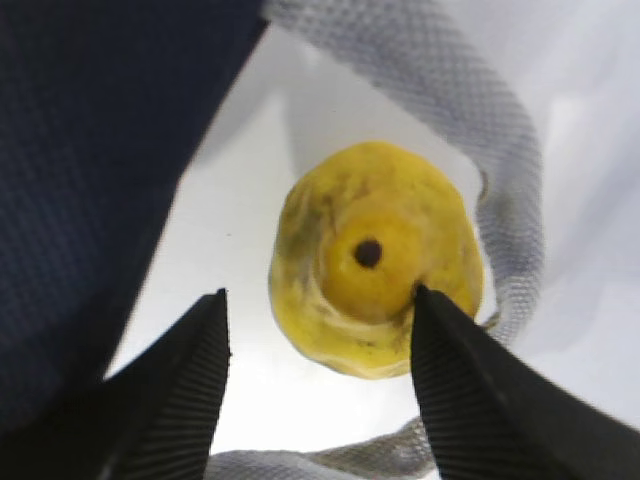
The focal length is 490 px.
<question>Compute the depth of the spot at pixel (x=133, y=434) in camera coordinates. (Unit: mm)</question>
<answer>65 mm</answer>
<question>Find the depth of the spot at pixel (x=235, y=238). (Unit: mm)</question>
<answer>195 mm</answer>
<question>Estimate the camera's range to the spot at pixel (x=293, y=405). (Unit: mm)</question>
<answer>208 mm</answer>
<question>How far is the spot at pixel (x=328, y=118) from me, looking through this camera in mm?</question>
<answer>184 mm</answer>
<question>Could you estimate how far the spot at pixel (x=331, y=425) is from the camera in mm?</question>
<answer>208 mm</answer>
